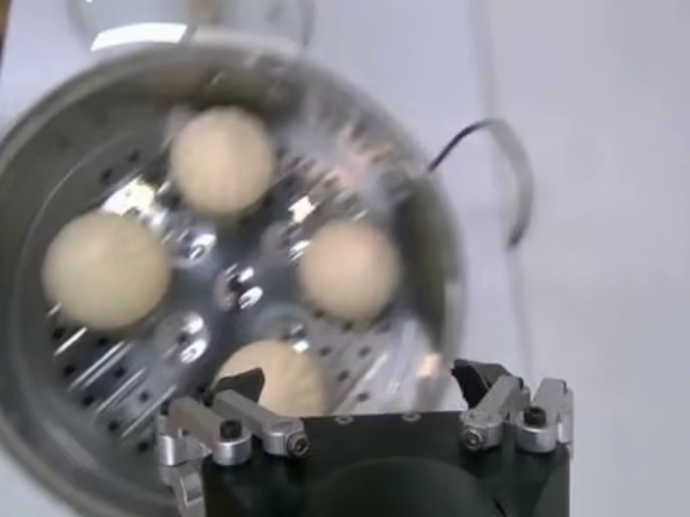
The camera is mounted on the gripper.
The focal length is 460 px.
* **the point at (508,25) depth value (metres):** 0.706
* **dist the point at (682,399) to the point at (137,118) (metres):** 0.738
* **far object the point at (540,190) vs the point at (284,89):** point at (540,190)
* **the point at (540,190) to the point at (508,25) dist (metres):** 0.264
* **distance camera to the point at (552,90) (metres):** 0.704
* **camera-to-point at (137,118) distance (metres):** 0.325
* **depth to the point at (682,399) (metres):** 0.628
* **the point at (298,476) depth estimate (metres):** 0.134
